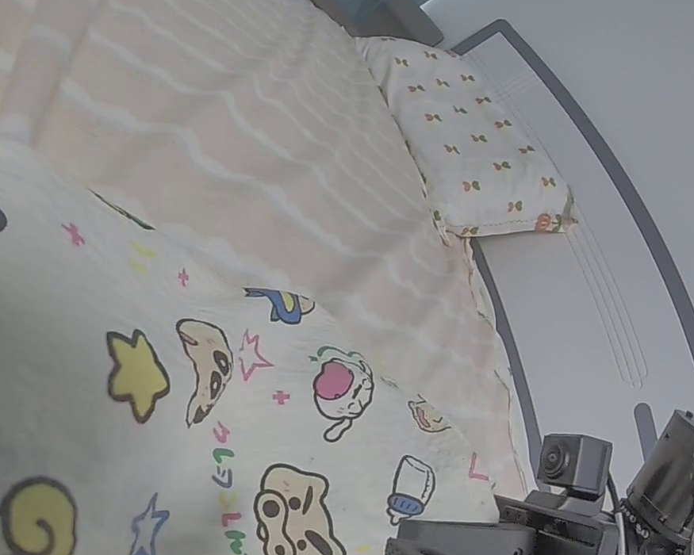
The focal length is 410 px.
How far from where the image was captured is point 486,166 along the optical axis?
99.3 cm

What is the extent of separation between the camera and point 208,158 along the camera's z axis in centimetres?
26.6

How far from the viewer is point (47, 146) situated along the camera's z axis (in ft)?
0.515

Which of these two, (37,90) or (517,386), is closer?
(37,90)

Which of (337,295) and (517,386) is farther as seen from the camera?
(517,386)

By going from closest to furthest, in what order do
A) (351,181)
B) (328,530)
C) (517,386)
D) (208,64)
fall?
(328,530)
(208,64)
(351,181)
(517,386)

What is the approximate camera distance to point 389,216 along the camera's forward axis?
0.582 metres

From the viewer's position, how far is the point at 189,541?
109 mm

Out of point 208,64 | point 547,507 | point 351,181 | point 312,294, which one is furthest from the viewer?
point 351,181

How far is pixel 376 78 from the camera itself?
1.097 m

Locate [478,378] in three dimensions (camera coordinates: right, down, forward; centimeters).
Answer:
(21.2, 15.0, 65.7)

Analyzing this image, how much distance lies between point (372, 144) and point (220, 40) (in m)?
0.360

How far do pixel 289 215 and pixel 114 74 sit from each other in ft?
0.541

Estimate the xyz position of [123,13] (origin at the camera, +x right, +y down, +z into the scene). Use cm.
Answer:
(-15.7, -22.1, 27.2)

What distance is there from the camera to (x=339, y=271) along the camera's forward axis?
1.186ft

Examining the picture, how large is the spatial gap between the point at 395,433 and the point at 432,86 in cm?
108.8

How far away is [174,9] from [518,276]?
981mm

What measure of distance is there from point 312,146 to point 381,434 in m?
0.340

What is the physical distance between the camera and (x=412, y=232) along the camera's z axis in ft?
2.054

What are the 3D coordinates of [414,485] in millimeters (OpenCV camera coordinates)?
(38, 99, 193)

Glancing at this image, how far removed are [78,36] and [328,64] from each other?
0.620m

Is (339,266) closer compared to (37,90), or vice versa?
(37,90)

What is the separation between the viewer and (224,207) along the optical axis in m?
0.257
